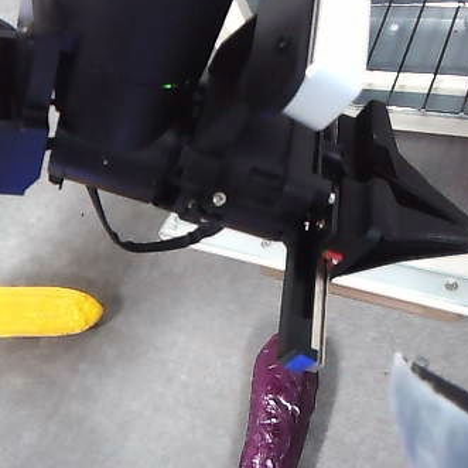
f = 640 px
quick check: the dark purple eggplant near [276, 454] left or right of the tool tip right
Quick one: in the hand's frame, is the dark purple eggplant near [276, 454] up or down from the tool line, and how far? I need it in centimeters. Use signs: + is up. -18.3
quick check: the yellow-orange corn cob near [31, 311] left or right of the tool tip left
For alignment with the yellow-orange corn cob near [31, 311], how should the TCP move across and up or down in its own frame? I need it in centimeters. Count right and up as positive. -11.9, -15.8
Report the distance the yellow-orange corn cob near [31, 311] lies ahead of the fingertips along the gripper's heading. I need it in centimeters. 34.3
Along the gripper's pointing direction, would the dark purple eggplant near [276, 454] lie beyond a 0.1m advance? Yes
